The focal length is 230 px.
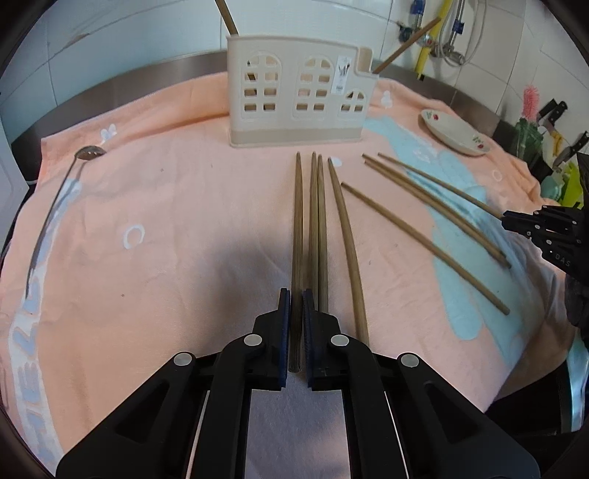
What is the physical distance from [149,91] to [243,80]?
19.7 cm

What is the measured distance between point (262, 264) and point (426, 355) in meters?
0.14

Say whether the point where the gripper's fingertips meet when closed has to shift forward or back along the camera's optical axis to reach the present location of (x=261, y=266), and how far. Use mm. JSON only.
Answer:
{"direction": "forward", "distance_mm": 35}

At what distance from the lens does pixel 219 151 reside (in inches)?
9.96

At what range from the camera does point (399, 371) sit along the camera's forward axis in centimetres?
6.0

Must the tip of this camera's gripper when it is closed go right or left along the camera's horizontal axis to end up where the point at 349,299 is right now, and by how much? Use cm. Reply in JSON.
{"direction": "right", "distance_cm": 3.8}

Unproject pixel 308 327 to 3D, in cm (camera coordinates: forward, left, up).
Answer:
(9.0, -0.5, -3.7)

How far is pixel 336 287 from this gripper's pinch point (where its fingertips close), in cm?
4.3

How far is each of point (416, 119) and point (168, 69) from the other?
19.84 inches

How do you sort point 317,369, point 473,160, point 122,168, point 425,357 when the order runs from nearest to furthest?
point 317,369
point 425,357
point 122,168
point 473,160

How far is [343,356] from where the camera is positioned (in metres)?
0.07

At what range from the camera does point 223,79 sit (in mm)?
277

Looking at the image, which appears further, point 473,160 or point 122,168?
point 473,160

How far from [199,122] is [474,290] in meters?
0.42

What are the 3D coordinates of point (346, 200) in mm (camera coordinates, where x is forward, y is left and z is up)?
(221, -50, 38)

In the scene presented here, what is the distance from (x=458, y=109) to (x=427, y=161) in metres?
0.40

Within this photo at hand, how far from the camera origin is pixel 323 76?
0.690ft

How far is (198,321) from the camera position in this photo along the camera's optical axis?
0.13 m

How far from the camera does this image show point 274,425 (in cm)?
9.9

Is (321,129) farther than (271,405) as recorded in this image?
Yes

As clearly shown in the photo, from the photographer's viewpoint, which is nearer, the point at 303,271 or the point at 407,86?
the point at 303,271

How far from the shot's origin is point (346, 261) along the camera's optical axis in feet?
0.58

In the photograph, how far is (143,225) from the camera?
175 mm

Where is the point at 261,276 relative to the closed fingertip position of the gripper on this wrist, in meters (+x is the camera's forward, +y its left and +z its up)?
(0.030, 0.025, 0.007)

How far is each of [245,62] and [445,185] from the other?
0.29 metres

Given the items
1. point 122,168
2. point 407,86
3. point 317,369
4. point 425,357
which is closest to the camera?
point 317,369

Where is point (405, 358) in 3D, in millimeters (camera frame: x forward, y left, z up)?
(65, -38, -42)
